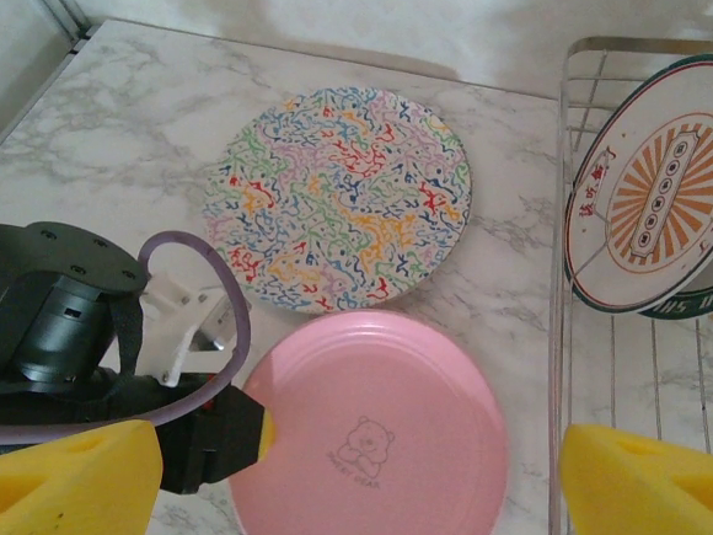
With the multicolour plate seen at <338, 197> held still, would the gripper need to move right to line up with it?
Nope.
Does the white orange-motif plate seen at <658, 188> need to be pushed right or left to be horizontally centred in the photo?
Left.
